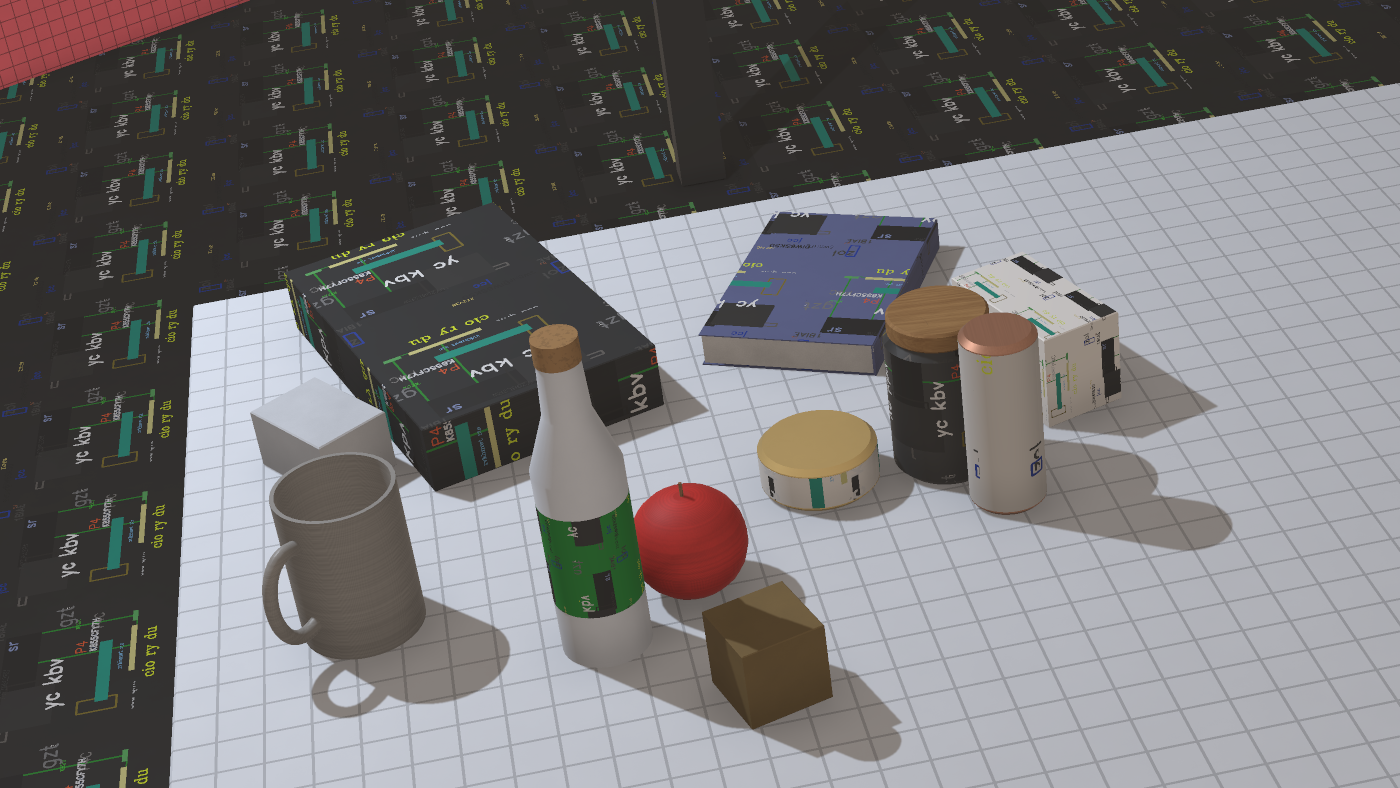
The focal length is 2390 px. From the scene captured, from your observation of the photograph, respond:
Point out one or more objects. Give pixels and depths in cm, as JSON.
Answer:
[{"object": "can", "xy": [818, 460], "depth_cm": 165.8}]

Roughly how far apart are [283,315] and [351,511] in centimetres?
43.4

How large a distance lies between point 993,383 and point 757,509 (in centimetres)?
20.4

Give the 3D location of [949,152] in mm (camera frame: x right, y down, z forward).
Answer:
(407, -394, 3906)

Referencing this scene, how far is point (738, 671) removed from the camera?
1459mm

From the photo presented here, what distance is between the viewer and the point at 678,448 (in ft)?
5.773

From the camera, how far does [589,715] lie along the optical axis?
1.505 metres

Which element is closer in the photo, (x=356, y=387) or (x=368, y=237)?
(x=356, y=387)

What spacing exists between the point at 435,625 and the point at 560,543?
154 mm

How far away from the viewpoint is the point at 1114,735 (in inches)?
56.19

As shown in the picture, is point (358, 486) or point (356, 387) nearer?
point (358, 486)

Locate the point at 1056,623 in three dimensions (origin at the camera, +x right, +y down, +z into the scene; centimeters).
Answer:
(22.7, 14.6, 152.6)

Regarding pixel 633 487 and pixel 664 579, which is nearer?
pixel 664 579

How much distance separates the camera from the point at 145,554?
3.179 metres

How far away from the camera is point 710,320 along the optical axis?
1861mm

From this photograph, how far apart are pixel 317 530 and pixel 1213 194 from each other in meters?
0.854

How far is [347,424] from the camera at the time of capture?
175.3 cm

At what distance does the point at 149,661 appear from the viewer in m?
2.970
